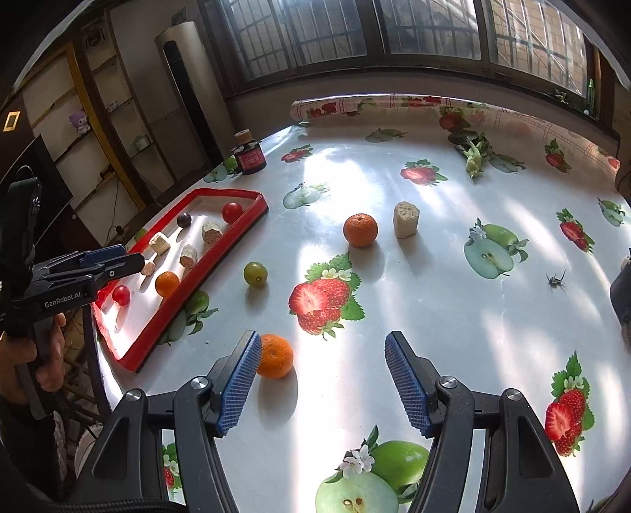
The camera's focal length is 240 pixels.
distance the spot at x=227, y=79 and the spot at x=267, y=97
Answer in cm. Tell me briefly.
~51.0 centimetres

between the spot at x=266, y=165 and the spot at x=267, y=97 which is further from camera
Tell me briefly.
Farther: the spot at x=267, y=97

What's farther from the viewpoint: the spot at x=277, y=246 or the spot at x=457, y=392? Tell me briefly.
The spot at x=277, y=246 sits farther back.

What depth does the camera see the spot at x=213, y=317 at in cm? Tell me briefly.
I'd estimate 24.2 centimetres.

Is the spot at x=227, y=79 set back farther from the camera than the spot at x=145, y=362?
Yes

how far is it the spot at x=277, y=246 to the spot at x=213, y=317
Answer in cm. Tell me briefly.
11.4 centimetres

